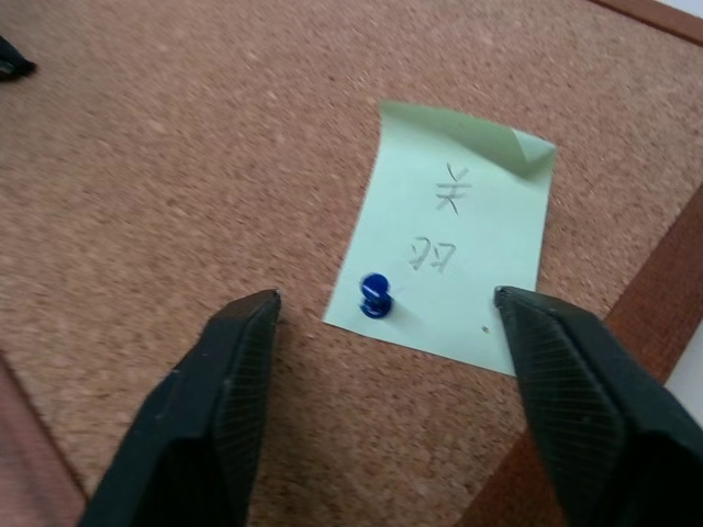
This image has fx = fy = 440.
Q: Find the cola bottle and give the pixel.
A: I can't find the cola bottle in this picture.
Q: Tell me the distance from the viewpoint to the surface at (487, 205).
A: 13.0 centimeters
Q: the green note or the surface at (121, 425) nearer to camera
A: the surface at (121, 425)
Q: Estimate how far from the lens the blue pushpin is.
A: 10.3 centimeters
